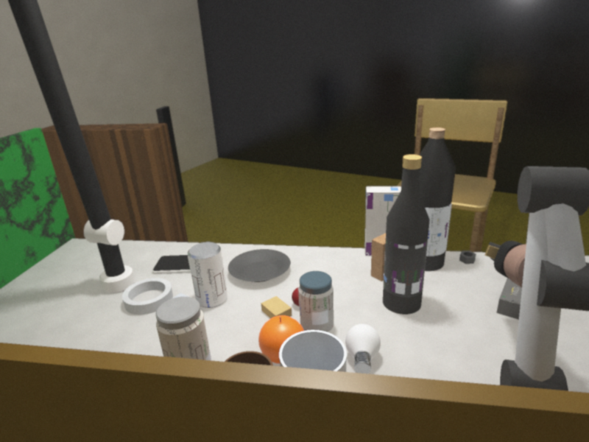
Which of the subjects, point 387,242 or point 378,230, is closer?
point 387,242

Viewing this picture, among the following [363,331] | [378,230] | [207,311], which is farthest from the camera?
[378,230]

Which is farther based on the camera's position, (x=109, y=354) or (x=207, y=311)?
(x=207, y=311)

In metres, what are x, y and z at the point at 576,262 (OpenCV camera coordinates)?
(0.299, 0.044, 0.426)

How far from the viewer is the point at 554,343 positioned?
45.3 centimetres

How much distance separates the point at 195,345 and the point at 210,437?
0.239 meters

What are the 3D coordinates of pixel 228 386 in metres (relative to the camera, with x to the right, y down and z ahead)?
(-0.054, 0.136, 0.332)

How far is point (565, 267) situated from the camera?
428 millimetres

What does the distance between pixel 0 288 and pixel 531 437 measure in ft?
3.503

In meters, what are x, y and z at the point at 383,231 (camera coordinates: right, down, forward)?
(0.212, 0.025, 0.953)

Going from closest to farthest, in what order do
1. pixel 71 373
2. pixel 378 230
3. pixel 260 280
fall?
pixel 71 373, pixel 260 280, pixel 378 230

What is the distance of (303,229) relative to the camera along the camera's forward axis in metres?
2.703

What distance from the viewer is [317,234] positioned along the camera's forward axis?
2.622 metres

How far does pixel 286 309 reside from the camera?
779 mm

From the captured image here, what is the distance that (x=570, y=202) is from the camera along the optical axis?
0.428 m

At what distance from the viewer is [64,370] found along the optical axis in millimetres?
357

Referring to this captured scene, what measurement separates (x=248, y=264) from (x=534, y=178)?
667 millimetres

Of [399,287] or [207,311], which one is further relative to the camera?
[207,311]

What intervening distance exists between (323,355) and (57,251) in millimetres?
857

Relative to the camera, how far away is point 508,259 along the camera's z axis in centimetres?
55.2

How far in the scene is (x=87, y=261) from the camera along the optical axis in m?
1.031

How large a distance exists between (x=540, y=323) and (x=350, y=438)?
0.265 m

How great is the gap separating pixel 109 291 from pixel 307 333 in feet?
1.732
